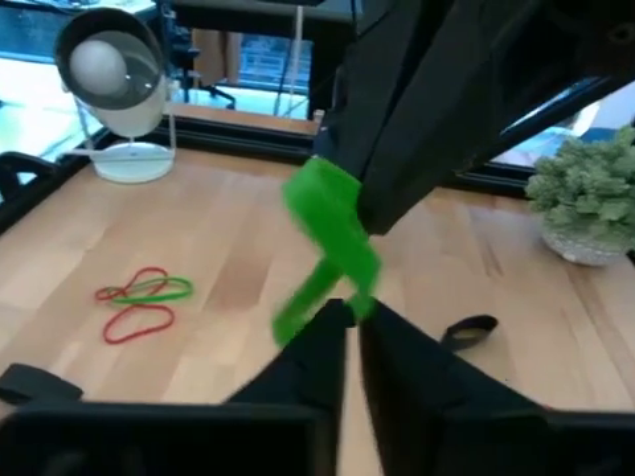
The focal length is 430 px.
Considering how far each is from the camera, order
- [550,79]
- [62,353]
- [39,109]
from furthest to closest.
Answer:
[39,109]
[62,353]
[550,79]

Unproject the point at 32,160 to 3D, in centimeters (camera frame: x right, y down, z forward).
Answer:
(-34.8, -9.4, 50.3)

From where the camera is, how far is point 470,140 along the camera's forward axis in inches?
3.24

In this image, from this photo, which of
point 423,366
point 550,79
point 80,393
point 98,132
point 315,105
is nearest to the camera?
point 423,366

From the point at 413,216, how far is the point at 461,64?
0.490m

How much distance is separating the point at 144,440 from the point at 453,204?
0.602m

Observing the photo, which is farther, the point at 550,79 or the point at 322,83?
the point at 322,83

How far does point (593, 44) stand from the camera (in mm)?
100

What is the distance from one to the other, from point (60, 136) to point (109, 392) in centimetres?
273.0

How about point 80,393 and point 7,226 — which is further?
point 7,226

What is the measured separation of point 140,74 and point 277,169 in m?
0.220

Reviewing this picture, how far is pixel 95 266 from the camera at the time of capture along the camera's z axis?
0.418 m

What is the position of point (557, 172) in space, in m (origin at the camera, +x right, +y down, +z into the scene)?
(0.259, -0.071, 0.473)

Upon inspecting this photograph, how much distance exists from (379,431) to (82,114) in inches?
22.20

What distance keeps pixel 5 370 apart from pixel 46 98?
10.888 feet

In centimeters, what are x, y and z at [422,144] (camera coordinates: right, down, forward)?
(2.0, -1.7, 8.1)

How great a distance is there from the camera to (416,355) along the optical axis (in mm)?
74

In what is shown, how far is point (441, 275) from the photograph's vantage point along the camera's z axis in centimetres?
47.0

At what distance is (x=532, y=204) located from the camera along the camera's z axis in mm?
508

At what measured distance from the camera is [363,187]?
0.273 ft

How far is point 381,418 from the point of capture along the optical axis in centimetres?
8.2

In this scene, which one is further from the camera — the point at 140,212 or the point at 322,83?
the point at 322,83

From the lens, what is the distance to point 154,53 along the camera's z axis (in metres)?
0.476
